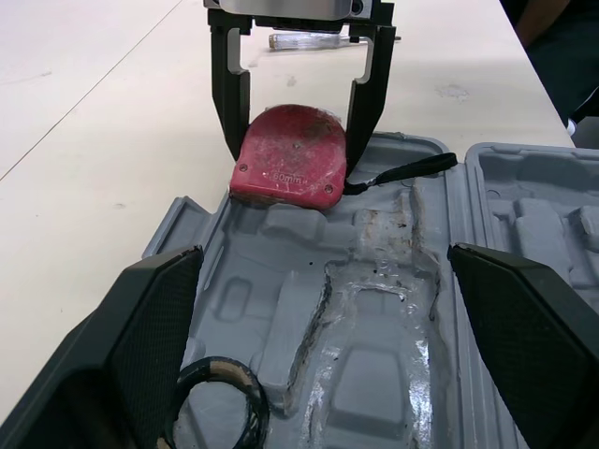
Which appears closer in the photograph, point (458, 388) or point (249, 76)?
point (458, 388)

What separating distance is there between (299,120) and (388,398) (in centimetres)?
14.7

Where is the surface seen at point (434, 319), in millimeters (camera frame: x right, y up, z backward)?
(61, -39, -160)

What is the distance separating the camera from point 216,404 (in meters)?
0.151

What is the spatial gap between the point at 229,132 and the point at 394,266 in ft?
0.377

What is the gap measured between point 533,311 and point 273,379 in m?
0.107

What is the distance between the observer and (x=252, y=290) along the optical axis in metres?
0.184

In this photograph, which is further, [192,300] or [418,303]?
[418,303]

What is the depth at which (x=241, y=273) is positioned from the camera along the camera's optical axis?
0.192 meters

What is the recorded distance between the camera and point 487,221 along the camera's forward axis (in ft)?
0.606

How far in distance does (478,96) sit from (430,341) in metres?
0.227

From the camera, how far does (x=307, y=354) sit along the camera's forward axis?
0.160m

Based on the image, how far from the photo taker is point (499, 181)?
0.698ft

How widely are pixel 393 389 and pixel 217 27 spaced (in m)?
0.186

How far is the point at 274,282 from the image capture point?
186mm

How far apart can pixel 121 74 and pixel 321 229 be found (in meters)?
0.316

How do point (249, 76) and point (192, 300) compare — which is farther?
point (249, 76)

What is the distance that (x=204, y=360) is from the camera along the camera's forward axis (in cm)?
15.4

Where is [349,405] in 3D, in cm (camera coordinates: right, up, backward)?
(2.2, -6.9, -14.6)

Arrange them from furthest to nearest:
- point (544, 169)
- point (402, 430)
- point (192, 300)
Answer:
1. point (544, 169)
2. point (402, 430)
3. point (192, 300)

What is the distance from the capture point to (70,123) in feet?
1.099

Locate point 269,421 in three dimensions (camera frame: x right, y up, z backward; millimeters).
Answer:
(-10, -75, -144)

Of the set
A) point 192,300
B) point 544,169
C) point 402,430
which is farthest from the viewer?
point 544,169
